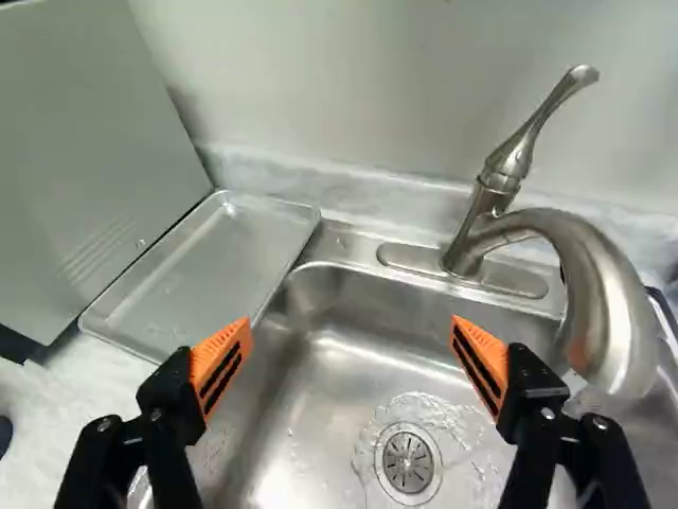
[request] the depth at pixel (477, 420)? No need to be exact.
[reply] 17 in.
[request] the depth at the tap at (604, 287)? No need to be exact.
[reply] 6 in.
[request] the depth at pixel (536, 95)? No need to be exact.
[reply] 12 in.
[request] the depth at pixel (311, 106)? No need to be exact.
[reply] 15 in.
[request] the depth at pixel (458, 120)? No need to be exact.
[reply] 14 in.
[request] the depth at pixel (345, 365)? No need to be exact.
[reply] 19 in.
